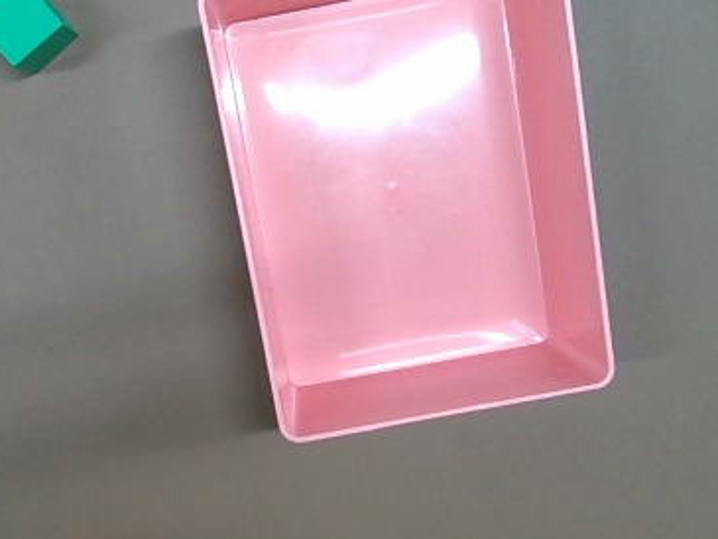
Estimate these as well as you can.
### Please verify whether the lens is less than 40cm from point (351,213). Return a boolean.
False

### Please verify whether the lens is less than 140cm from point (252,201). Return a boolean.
True

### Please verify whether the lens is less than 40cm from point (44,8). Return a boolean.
False

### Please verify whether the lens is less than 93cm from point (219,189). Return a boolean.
True

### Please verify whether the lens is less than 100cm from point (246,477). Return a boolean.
True

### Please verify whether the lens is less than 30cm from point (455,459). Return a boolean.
False

